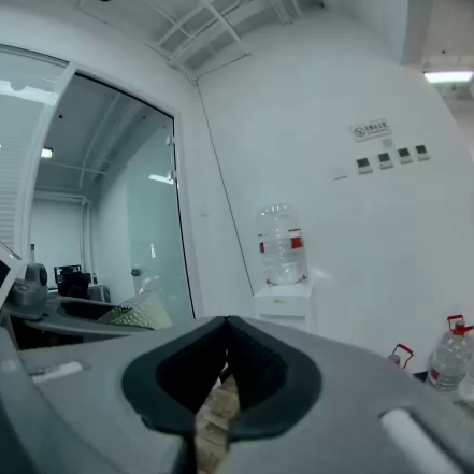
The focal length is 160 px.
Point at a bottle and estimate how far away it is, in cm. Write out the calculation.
Location: (281, 239)
Opposite edges: (274, 206), (288, 284)
Size in the image = sqrt((288 - 274)^2 + (284 - 206)^2) = 79 px
Physical size ≈ 43.4 cm
Depth = focal length * physical size / size in the image = 160 * 43.4 / 79 = 87.9 cm
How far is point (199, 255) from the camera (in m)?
1.20
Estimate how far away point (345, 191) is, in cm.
82.8
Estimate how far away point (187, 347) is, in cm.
6.6
